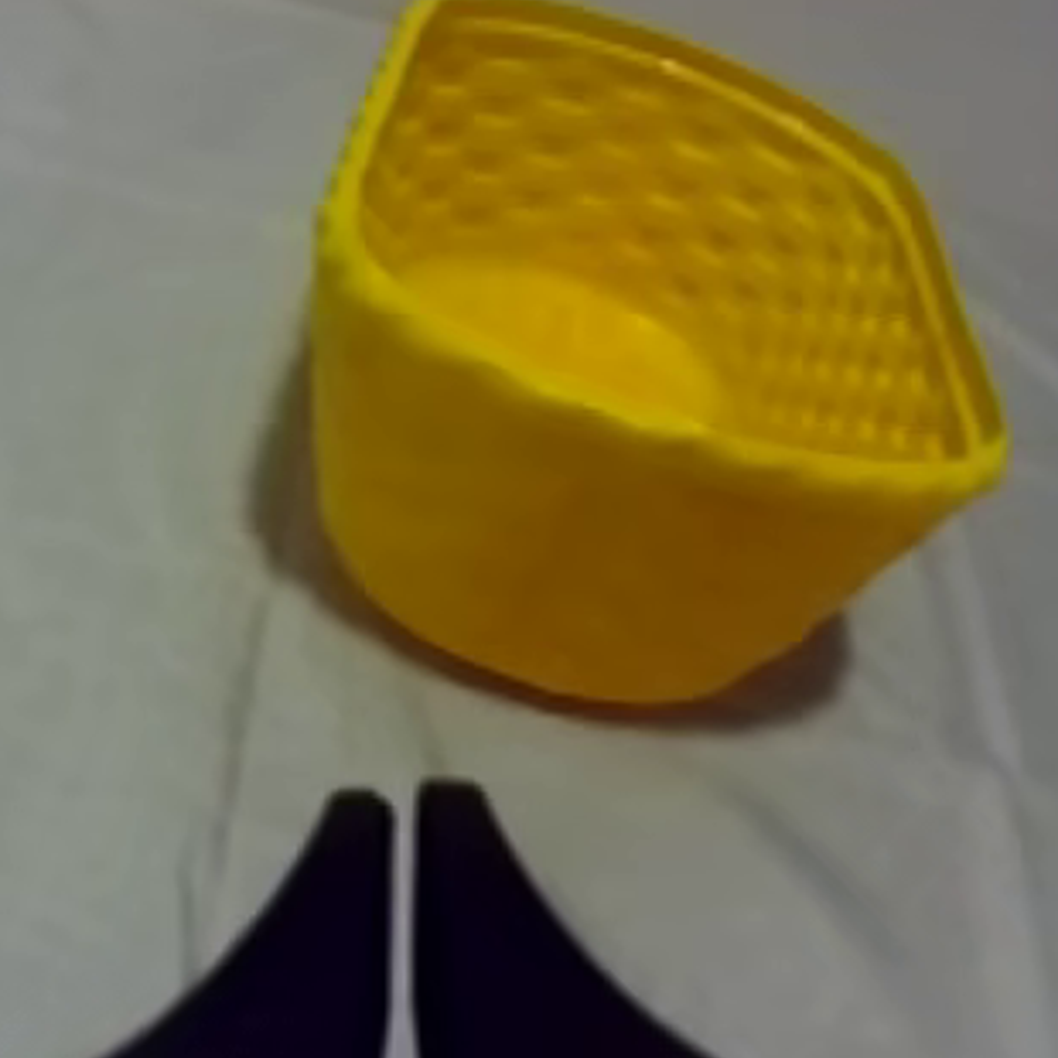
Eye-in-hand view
Check whether the width of the yellow lattice basket at [725, 486] is under 7 centimeters. Yes or no? Answer: No
Guess how far the yellow lattice basket at [725, 486] is from the lens. (Unit: centimeters) A rough figure will do. Just the number. Answer: 28
